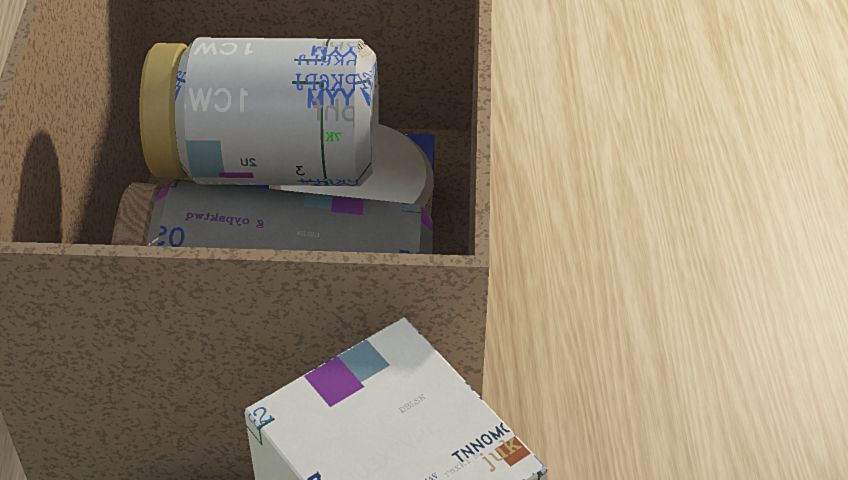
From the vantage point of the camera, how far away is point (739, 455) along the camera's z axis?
0.724 metres

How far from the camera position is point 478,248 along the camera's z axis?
1.717 ft

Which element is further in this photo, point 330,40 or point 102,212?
point 102,212

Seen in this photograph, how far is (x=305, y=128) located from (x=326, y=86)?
2.0 centimetres

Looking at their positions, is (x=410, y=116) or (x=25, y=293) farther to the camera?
(x=410, y=116)

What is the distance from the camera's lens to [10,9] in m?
0.955

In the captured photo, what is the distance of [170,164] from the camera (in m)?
0.615

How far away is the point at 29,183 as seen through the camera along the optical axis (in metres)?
0.611

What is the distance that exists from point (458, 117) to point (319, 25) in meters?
0.106

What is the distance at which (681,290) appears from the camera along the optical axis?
796mm

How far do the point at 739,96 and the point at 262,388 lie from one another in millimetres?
442

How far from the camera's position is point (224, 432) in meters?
0.604

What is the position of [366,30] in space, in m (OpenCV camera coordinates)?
(-0.033, -0.120, 0.819)

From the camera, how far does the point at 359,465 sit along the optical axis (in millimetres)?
480

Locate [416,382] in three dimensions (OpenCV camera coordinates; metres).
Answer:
(-0.003, 0.050, 0.502)

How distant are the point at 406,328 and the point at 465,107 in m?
0.362

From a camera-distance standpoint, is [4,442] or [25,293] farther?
[4,442]
